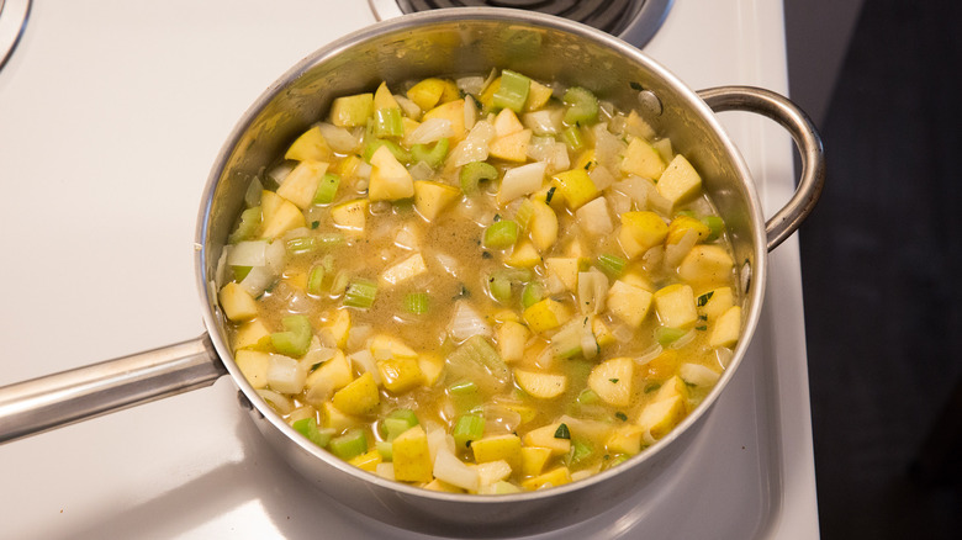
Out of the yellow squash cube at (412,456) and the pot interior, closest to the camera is the yellow squash cube.
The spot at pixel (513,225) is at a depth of 0.666m.
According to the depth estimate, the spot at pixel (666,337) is 0.641m from the camera.
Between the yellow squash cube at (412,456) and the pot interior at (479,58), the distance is 0.232m.
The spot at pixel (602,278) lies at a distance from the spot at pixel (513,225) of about 0.054m.
